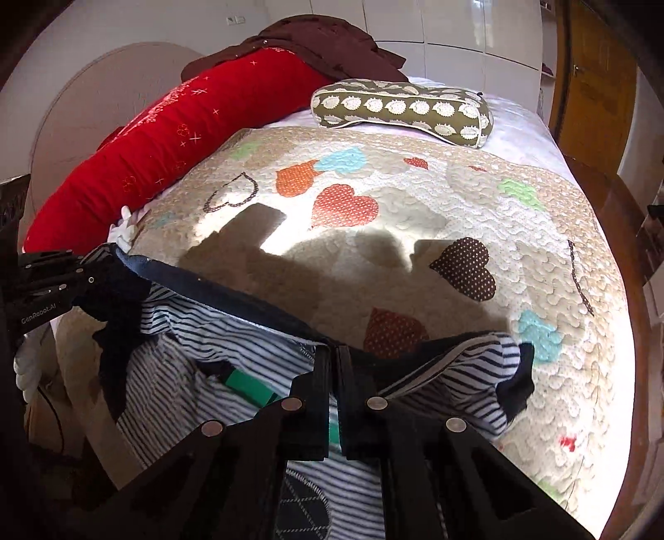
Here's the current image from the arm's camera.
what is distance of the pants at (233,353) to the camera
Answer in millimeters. Depth: 198 millimeters.
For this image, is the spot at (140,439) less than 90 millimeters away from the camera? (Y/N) N.
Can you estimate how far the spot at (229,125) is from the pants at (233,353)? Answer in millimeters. Just about 581 millimeters.
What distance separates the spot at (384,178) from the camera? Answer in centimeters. Its depth is about 34.0 centimeters.
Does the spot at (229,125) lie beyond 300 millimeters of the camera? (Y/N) Y.
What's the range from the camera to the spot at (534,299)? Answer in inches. Somewhere near 7.8 inches.
